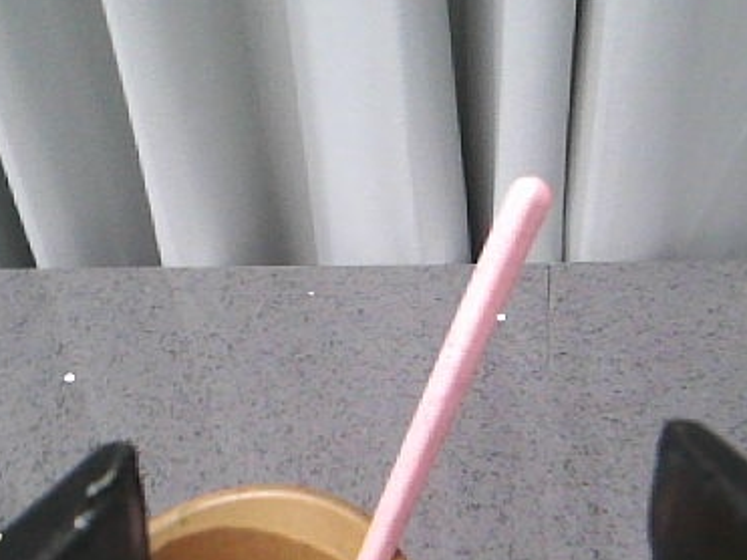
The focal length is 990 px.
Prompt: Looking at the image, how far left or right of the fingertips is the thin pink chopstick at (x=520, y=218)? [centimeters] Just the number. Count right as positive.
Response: 2.2

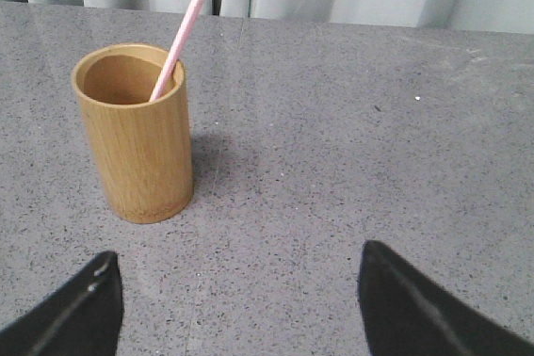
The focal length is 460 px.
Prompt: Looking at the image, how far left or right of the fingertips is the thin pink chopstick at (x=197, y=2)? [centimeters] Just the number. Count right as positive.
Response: -3.2

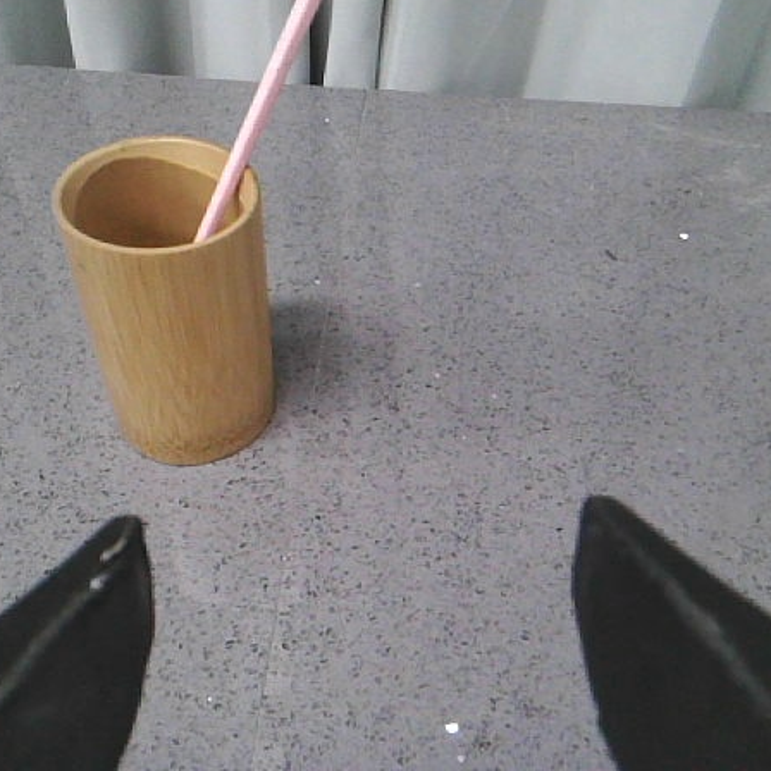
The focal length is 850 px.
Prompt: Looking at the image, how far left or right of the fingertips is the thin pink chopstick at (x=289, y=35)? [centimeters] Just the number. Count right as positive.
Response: -2.9

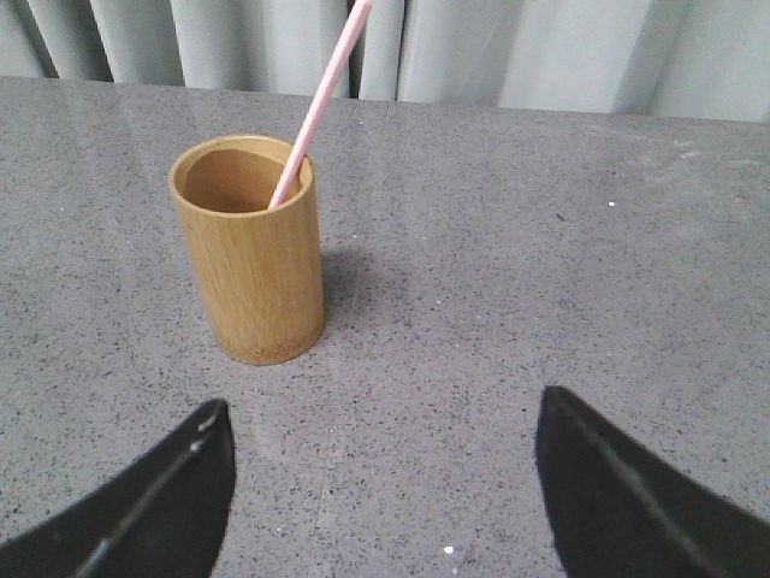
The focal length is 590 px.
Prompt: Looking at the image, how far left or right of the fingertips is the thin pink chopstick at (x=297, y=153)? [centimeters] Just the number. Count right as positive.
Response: -5.3

